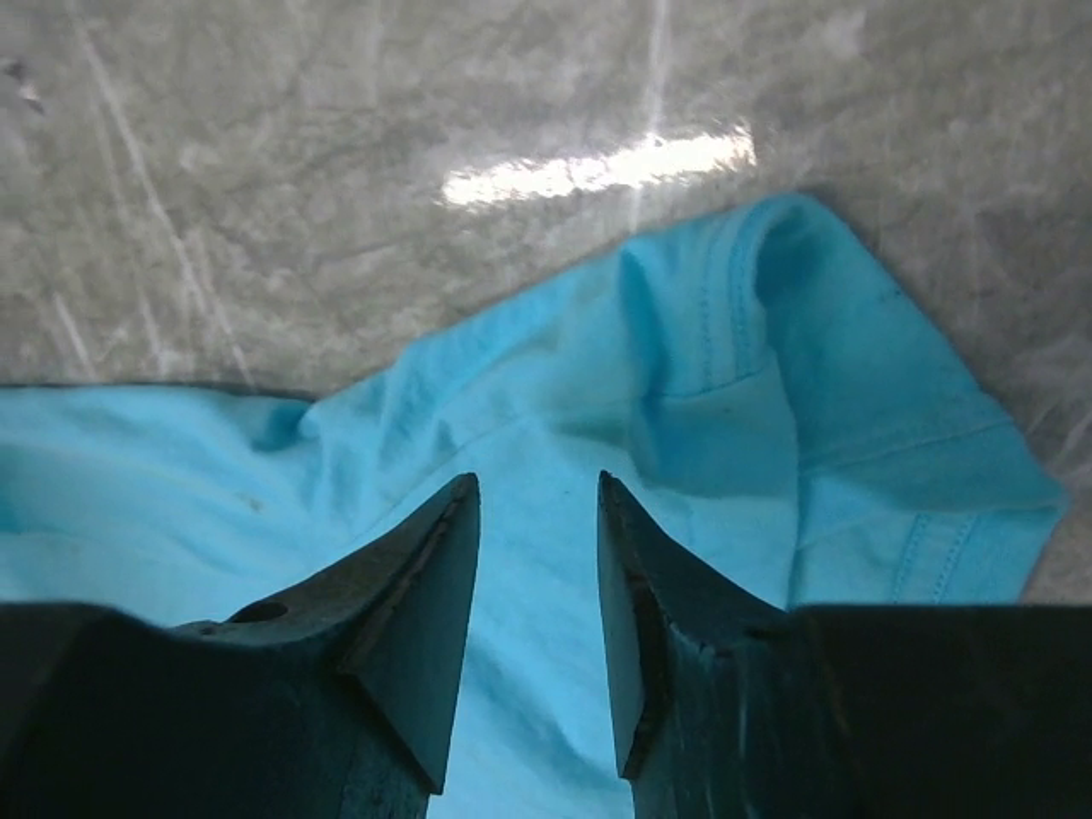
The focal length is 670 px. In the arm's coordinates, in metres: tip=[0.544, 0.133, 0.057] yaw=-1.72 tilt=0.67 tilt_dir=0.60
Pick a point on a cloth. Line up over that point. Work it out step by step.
Cloth: at (737, 362)
Spot straight below the gripper: (582, 449)
Gap right in the image: about 0.035 m
Gap up in the image: about 0.027 m
Image right, in the arm's axes = (cos(yaw), sin(yaw)) = (cos(-1.72), sin(-1.72)) = (-0.149, -0.989)
Image up, in the arm's axes = (-sin(yaw), cos(yaw)) = (0.989, -0.149)
Move = gap right * image right + gap up * image up = 0.035 * (-0.149, -0.989) + 0.027 * (0.989, -0.149) = (0.021, -0.039) m
New position = tip + move = (0.544, 0.133) + (0.021, -0.039) = (0.565, 0.094) m
Distance to move = sqrt(0.021^2 + (-0.039)^2) = 0.044 m
Lined up before the move (within 0.02 m)? 0.044 >= 0.02, so no
